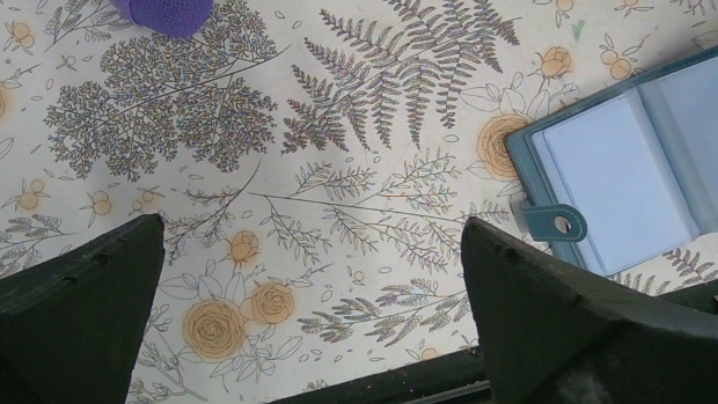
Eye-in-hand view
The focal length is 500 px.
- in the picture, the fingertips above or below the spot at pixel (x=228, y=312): above
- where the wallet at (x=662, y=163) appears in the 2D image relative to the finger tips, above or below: above
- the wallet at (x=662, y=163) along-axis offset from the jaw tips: 0.103m
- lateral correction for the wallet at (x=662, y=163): right
